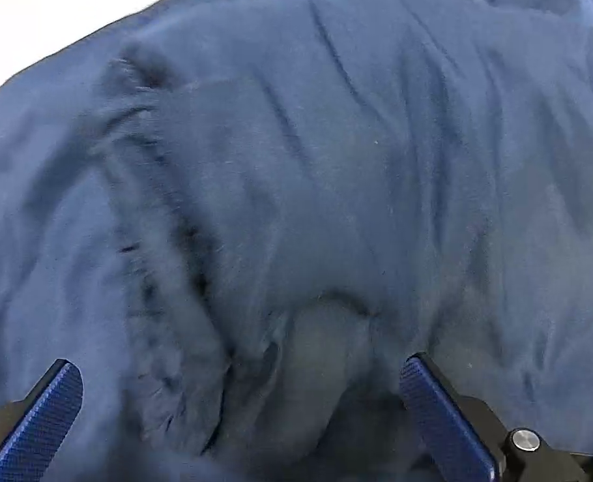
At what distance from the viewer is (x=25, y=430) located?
0.066 meters

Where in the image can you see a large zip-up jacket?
(372, 145)

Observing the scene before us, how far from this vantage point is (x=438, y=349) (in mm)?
124

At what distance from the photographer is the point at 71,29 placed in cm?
18.6

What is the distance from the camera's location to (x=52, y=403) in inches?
3.20

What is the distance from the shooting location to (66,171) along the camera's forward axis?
0.137 meters

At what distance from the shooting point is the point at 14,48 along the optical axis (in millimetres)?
182

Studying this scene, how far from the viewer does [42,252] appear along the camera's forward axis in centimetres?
13.1

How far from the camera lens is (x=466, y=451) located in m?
0.072
